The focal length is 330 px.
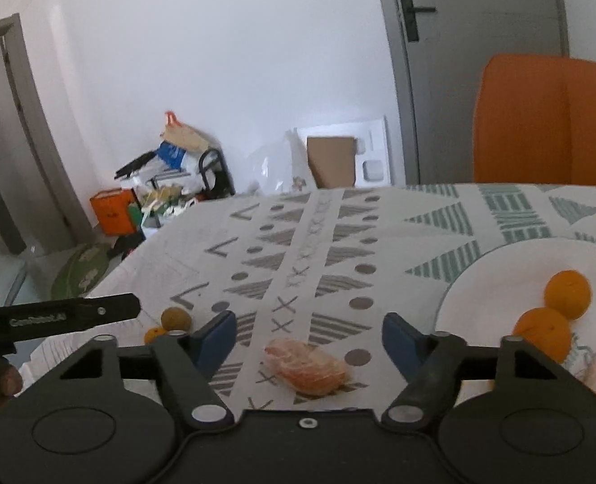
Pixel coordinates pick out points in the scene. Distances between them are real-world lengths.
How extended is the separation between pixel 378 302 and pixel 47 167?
113.01 inches

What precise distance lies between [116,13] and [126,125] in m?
0.788

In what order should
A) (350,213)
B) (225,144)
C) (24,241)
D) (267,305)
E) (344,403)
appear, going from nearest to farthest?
1. (344,403)
2. (267,305)
3. (350,213)
4. (225,144)
5. (24,241)

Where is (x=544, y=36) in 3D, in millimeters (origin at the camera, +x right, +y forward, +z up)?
(1115, 996, 937)

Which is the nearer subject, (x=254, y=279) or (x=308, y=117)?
(x=254, y=279)

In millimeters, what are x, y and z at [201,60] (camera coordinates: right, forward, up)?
(-540, 1603, 996)

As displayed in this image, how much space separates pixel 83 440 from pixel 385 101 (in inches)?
64.97

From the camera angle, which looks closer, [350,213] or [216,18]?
[350,213]

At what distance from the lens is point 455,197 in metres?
0.376

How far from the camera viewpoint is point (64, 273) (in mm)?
2114

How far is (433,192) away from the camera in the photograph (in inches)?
15.68

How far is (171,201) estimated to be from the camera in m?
1.758

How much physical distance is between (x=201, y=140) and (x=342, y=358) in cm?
173.9

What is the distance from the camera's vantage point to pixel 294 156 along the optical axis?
159.1 centimetres

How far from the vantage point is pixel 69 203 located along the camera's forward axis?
2.289 metres

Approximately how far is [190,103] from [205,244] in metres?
1.656

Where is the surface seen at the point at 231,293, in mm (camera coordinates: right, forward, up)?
(-65, 318, -50)

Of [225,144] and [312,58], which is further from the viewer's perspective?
[225,144]

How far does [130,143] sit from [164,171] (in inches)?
19.74

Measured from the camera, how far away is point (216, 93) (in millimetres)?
1693

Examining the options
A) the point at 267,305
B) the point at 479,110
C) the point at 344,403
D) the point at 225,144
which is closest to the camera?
the point at 344,403

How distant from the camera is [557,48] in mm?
998

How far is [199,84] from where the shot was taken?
66.46 inches
